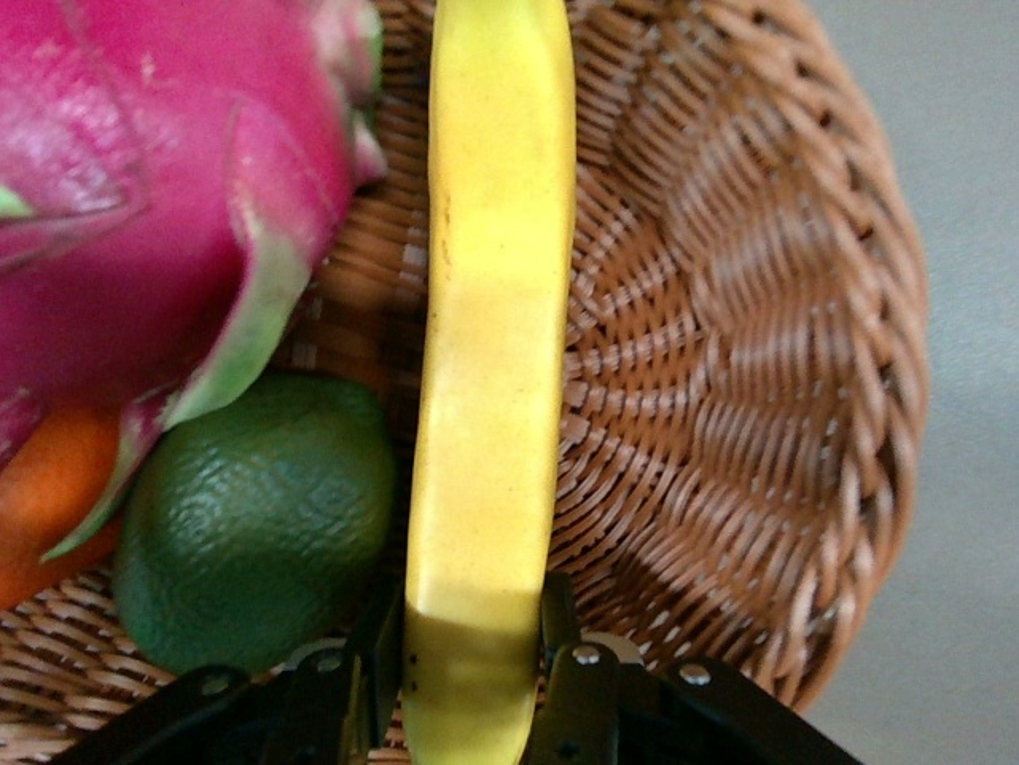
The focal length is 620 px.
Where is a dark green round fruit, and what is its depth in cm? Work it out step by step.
Location: (255, 518)
Edge pixels: (126, 500), (380, 551)
Size in pixels = sqrt((380 - 126)^2 + (551 - 500)^2) = 259 px
Actual size: about 6.4 cm
Depth = focal length * actual size / size in pixels = 620 * 6.4 / 259 = 15.3 cm
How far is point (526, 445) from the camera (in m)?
0.14
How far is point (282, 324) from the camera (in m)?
0.13
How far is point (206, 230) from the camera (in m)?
0.11
